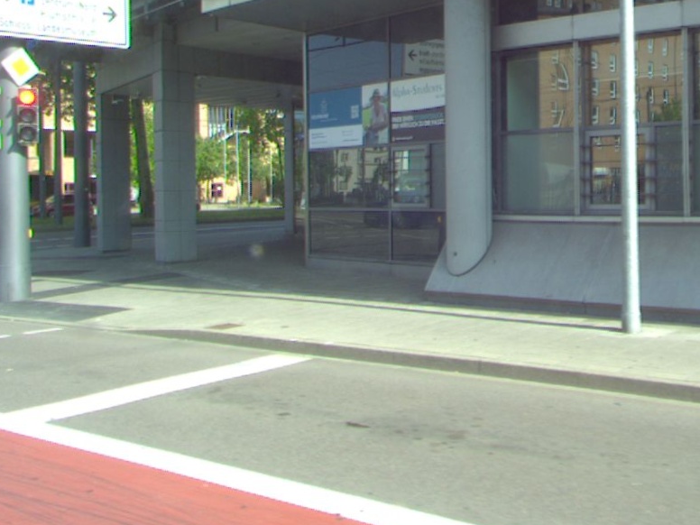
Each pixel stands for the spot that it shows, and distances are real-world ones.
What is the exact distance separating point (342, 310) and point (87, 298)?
5.09 metres

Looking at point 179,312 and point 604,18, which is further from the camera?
point 179,312

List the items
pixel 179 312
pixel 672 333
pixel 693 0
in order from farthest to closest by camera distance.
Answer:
pixel 179 312, pixel 693 0, pixel 672 333

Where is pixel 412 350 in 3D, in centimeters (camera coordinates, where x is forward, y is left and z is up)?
(849, -60, -80)

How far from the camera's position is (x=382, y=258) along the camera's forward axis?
15227 mm

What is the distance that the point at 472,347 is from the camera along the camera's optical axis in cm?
844

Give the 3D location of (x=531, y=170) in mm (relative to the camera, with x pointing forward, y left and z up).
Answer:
(12098, -2519, 1221)

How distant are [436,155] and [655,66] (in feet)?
14.5

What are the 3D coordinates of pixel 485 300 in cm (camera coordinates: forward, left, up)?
(1106, -170, -47)

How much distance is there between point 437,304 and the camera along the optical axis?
37.7ft

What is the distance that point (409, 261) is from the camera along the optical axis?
1465 centimetres

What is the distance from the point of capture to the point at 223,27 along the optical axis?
1758 cm

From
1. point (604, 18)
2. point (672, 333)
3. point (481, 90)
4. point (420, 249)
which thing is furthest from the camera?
point (420, 249)

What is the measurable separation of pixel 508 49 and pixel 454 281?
10.0 ft

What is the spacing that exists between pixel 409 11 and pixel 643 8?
509 cm

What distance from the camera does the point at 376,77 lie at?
1519cm

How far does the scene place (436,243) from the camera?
46.3 ft

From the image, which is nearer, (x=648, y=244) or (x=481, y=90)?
(x=648, y=244)

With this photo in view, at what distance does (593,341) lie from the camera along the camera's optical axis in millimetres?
8396

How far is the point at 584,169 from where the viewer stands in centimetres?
1090

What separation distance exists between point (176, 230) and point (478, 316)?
34.7 ft

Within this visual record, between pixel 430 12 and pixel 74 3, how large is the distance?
18.7 ft

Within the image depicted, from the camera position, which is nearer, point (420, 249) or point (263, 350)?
point (263, 350)
